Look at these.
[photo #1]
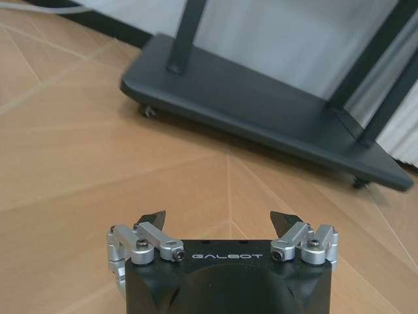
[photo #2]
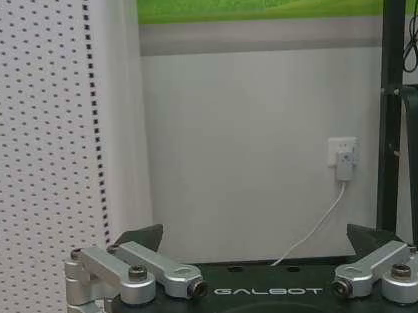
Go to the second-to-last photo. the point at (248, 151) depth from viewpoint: 0.603 metres
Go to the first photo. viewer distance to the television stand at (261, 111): 0.589 metres
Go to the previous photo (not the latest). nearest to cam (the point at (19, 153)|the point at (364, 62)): The point at (19, 153)
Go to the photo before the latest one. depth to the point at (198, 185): 0.445 metres
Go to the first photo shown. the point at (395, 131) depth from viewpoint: 0.824 metres
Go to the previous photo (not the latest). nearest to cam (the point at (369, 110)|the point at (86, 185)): The point at (86, 185)
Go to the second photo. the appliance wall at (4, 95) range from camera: 0.603 metres
